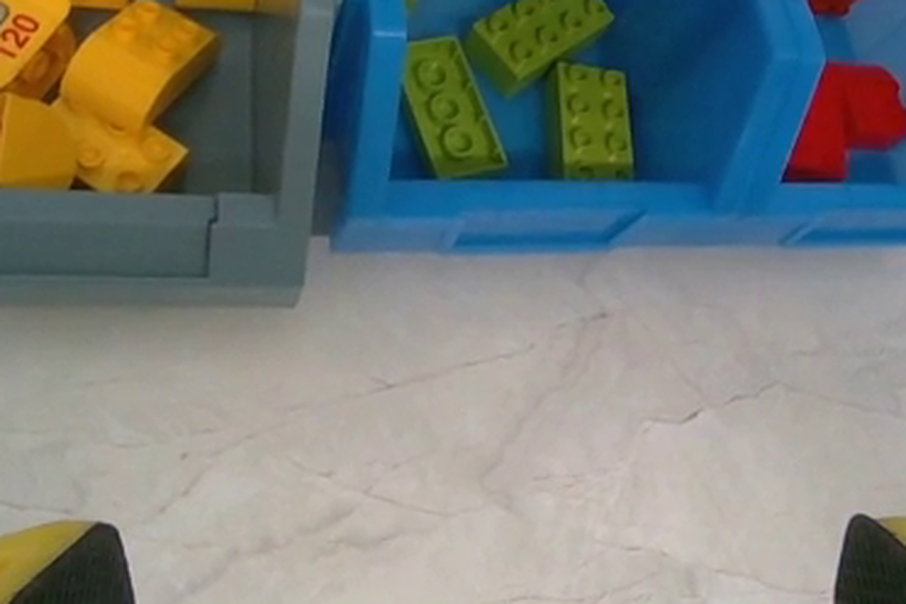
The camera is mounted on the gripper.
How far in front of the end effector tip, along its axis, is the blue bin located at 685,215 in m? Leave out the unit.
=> 0.25
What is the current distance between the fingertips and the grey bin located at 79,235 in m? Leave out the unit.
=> 0.23
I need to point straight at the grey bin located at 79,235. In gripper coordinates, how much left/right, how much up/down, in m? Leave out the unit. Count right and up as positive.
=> -0.12, -0.06
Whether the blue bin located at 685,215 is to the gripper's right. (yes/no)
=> Yes.
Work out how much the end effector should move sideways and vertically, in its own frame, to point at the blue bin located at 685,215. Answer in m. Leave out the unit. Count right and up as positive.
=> 0.08, -0.09
